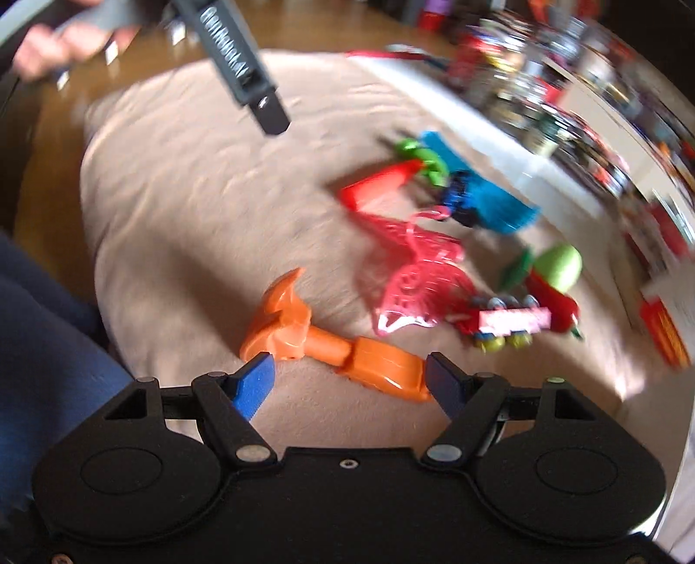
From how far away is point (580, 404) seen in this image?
0.07 m

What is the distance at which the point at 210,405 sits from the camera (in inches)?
2.85

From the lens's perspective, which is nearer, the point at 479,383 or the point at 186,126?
the point at 479,383

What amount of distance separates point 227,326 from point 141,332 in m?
0.07

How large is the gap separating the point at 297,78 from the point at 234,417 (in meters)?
0.55

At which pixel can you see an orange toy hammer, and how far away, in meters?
[330, 343], 0.222 meters

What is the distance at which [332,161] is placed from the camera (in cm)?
36.7

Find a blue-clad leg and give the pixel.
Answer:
(39,330)

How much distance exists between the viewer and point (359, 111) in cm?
44.4

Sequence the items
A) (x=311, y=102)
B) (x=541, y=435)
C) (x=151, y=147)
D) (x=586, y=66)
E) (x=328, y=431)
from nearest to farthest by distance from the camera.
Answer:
(x=541, y=435) → (x=328, y=431) → (x=151, y=147) → (x=311, y=102) → (x=586, y=66)

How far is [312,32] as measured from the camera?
1438mm

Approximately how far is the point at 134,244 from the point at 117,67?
1520 millimetres

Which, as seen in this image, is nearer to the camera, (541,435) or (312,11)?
(541,435)

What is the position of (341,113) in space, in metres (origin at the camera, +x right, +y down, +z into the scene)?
(-0.015, -0.250, 0.431)

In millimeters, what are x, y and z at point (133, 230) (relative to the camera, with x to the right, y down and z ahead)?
(-209, -51, 257)

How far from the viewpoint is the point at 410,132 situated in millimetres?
449

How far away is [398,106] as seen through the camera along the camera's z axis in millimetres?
486

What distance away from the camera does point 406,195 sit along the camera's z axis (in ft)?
1.20

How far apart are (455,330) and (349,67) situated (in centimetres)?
53.8
